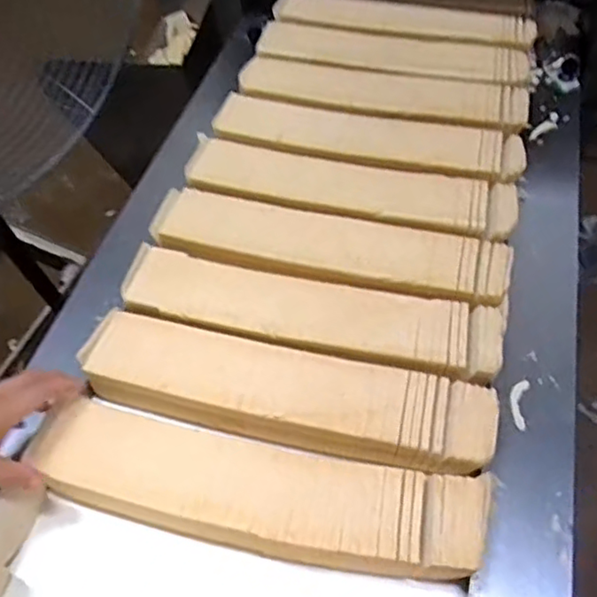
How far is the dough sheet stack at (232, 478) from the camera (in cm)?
53.3
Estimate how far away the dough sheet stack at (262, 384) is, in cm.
57.9
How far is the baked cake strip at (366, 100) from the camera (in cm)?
80.4
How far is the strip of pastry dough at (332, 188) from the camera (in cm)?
70.9
